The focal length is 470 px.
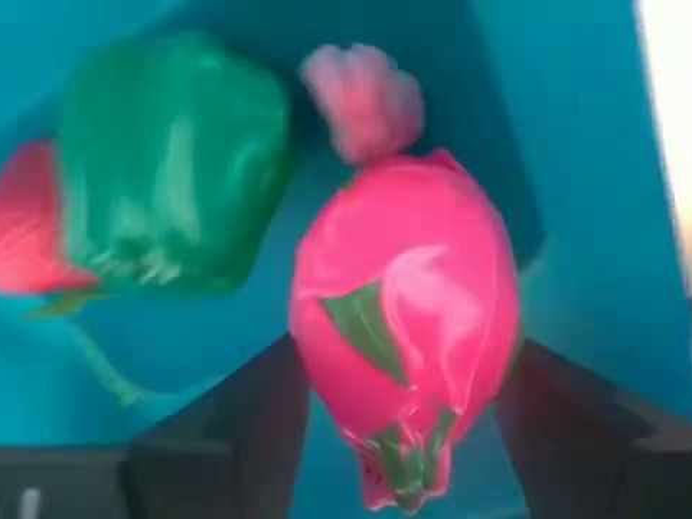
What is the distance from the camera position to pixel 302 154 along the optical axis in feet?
0.413

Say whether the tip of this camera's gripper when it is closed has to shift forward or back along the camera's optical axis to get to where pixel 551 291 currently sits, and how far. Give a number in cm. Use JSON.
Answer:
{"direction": "forward", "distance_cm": 3.1}

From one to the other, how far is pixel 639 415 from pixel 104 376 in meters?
0.178

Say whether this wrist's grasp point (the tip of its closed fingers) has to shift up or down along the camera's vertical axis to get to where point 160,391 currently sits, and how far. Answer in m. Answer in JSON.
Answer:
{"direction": "down", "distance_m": 0.032}

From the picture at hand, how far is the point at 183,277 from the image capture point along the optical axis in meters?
0.099

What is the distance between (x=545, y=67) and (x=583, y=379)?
73 mm

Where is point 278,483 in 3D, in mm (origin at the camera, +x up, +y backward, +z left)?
(-37, -78, 11)

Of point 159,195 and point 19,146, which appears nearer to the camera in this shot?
point 159,195

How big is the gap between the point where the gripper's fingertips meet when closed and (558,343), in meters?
0.065

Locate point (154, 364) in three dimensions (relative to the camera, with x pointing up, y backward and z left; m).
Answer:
(-0.039, -0.177, 0.072)

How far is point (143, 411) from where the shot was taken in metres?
0.186

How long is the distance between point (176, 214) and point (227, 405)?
0.041 metres

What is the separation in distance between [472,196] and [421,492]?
55 millimetres

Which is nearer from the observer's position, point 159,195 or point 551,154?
point 159,195

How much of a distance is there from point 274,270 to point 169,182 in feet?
0.200

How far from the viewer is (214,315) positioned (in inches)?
6.31

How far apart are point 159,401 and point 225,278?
0.107 m

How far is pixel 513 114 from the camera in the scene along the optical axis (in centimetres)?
11.7

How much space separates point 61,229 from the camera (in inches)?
4.17

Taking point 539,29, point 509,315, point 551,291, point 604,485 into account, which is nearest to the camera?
point 604,485

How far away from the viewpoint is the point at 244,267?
107 millimetres

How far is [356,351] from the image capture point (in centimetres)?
8.1

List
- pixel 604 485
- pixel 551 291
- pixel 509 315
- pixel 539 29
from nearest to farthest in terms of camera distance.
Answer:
pixel 604 485 → pixel 509 315 → pixel 539 29 → pixel 551 291

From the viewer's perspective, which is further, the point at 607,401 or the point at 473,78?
the point at 473,78

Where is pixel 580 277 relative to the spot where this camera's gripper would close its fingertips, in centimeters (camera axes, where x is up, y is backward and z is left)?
(1.4, -2.5, -5.4)

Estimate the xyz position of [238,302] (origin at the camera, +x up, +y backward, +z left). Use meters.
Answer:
(-0.014, -0.156, 0.035)

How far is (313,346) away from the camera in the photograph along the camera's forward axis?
85 millimetres
